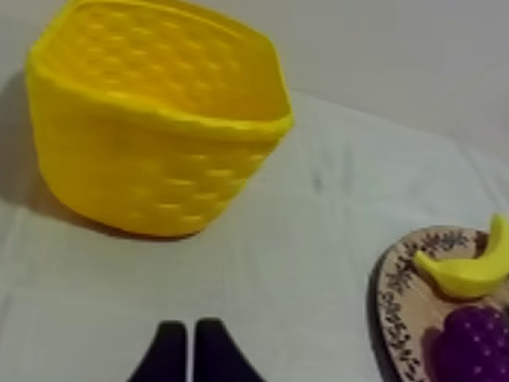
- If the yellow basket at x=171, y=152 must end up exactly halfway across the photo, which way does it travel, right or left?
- Right.
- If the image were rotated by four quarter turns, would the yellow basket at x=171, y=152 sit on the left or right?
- Left.
